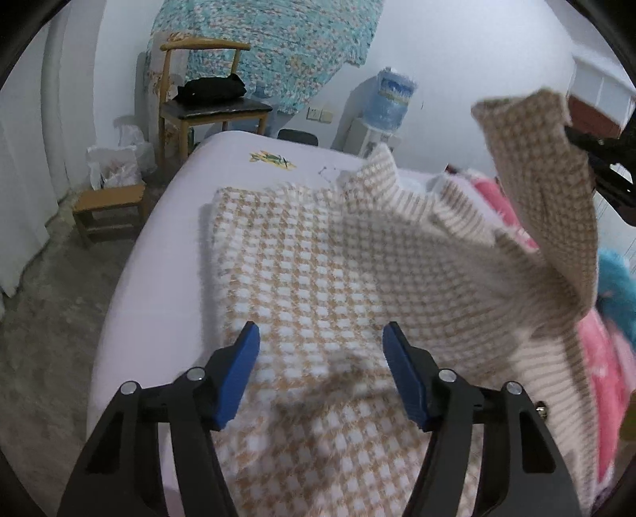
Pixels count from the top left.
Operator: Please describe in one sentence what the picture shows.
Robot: A gripper with two fingers is positioned over a beige-and-white checked garment spread on a pale covered surface, while another gripper at the right holds up part of the fabric.
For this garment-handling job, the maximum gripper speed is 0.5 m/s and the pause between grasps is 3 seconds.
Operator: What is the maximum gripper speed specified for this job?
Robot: 0.5 m/s
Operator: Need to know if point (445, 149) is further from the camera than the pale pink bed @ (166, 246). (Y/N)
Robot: Y.
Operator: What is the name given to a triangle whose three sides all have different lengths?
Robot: A triangle whose three sides all have different lengths is called a scalene triangle.
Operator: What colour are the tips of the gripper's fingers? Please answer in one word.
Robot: Blue
